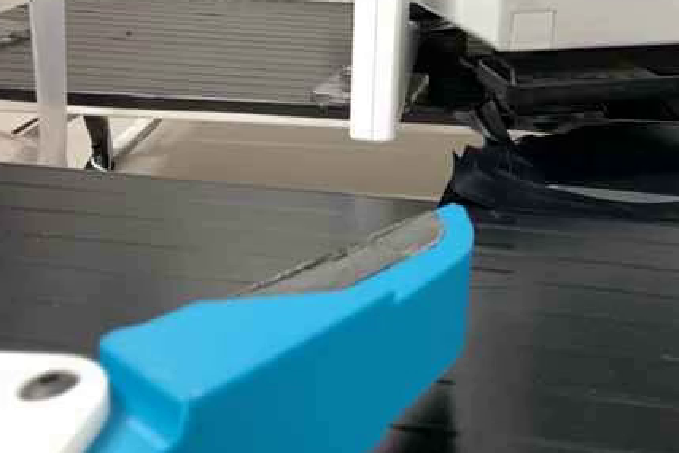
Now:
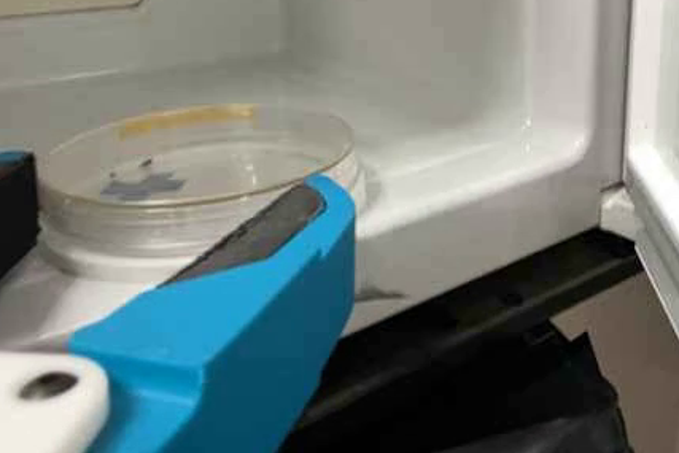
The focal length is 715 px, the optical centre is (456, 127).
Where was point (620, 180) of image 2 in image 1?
out of view
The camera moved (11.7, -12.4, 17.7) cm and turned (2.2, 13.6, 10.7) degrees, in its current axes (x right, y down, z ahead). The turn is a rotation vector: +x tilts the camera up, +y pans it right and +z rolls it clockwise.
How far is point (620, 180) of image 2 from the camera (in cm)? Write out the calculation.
In image 1: out of view, so can't triangulate
Depth ≈ 28.3 cm
